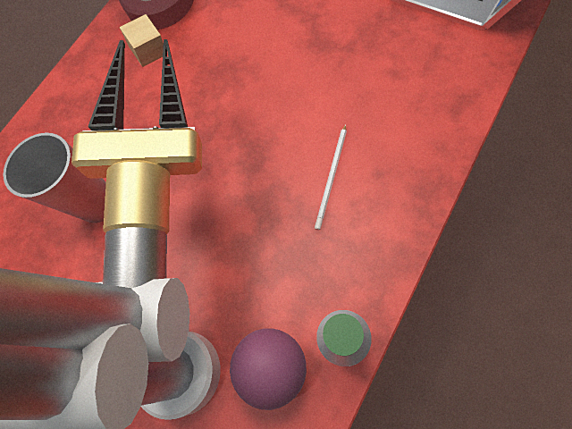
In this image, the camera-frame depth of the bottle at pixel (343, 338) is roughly 301 millimetres.
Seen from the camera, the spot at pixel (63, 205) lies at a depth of 439 millimetres.
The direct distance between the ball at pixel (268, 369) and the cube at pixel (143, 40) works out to 321 millimetres.
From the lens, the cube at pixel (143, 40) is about 382 millimetres away.
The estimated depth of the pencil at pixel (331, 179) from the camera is 479 millimetres.
